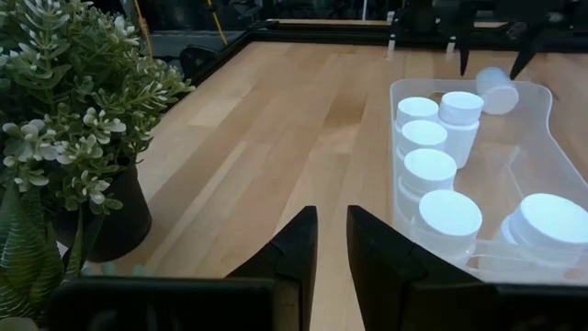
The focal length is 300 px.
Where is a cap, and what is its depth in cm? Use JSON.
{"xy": [462, 104], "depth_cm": 27.2}
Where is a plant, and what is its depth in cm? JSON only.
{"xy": [88, 92], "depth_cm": 16.3}
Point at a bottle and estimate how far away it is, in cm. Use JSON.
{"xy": [447, 217], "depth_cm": 17.9}
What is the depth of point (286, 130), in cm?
39.3
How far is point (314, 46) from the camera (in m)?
0.63
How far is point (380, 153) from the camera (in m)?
0.34
